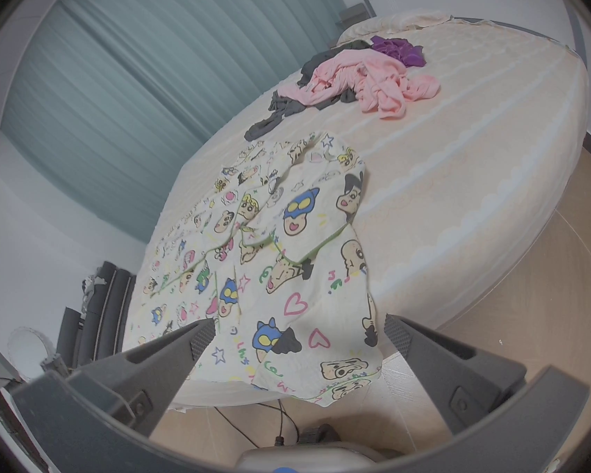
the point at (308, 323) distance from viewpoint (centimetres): 15.3
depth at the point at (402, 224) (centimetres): 15.4
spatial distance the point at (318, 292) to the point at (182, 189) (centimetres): 87.1
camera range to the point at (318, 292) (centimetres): 15.4
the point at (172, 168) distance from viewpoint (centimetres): 148.0
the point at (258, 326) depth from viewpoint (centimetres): 17.3
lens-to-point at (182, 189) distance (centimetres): 75.8
